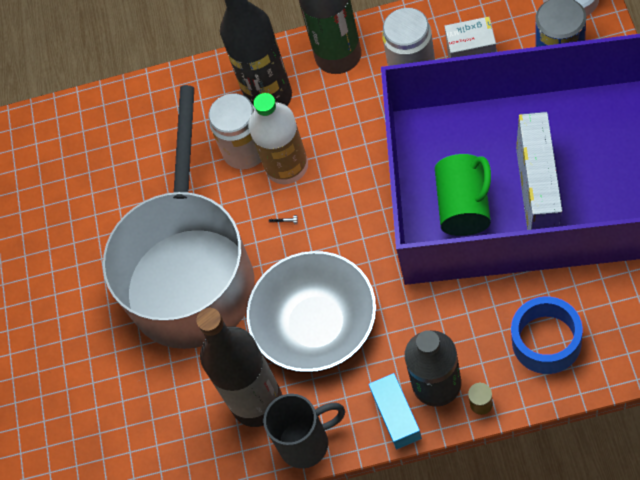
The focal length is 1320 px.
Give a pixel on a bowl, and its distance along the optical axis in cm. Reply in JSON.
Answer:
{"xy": [311, 311], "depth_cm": 191.6}

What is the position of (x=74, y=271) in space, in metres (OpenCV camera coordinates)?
(-0.373, 0.048, 2.010)

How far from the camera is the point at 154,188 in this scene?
80.85 inches

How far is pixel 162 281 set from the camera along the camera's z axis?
1.975 metres

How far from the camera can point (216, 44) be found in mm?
3232

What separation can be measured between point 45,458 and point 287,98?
0.660 metres

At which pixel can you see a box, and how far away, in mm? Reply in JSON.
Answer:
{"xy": [538, 172], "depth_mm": 1852}

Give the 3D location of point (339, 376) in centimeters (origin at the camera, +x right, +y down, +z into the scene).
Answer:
(2.8, 19.3, 186.9)

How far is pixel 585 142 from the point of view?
1.971 m

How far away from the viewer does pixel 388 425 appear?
178.7cm

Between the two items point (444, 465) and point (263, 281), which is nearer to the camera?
point (263, 281)

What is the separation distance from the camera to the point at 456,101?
6.656 ft

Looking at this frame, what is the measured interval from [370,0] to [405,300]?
147.6 cm

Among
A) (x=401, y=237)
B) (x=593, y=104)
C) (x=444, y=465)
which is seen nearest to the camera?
(x=401, y=237)

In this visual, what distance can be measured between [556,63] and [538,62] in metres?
0.028

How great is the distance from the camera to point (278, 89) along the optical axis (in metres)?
2.032

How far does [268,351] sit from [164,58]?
5.020ft

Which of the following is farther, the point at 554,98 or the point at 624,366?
the point at 554,98

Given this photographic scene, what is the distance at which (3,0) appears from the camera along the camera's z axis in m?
3.396
